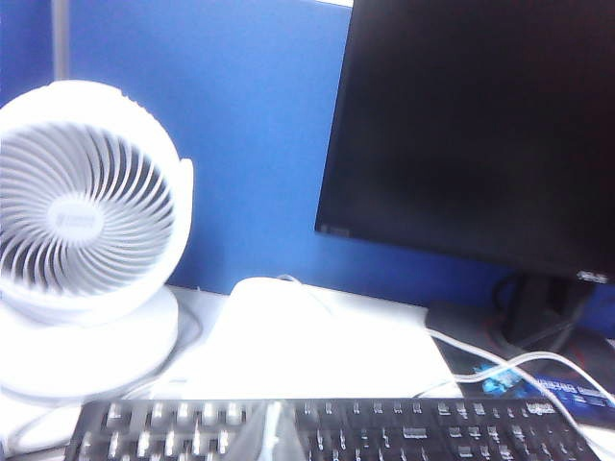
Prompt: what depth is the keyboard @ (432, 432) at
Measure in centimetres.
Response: 37.4 centimetres

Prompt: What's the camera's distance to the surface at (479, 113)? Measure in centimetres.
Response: 42.6 centimetres

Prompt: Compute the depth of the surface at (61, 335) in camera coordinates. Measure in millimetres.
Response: 435 millimetres

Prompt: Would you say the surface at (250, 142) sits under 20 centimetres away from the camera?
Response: No

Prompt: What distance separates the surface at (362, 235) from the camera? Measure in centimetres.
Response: 48.3 centimetres

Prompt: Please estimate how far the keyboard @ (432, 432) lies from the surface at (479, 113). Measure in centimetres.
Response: 29.7 centimetres

